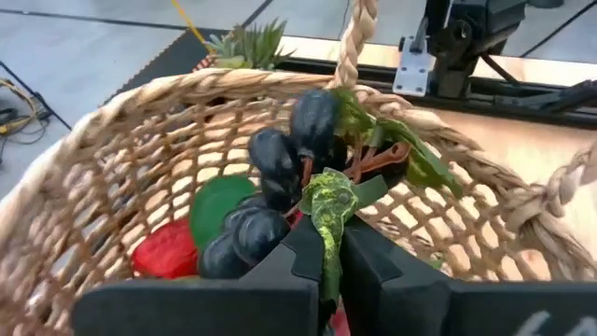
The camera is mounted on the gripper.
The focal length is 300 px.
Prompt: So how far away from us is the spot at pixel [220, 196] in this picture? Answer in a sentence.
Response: I'd say 9.2 inches.

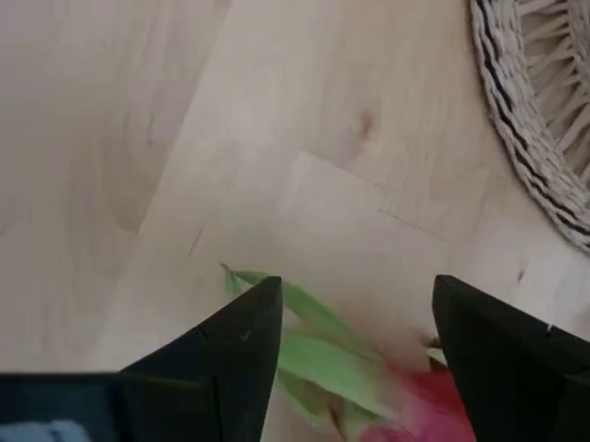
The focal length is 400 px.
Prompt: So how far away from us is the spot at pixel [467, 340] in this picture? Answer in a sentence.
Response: I'd say 3.3 inches.

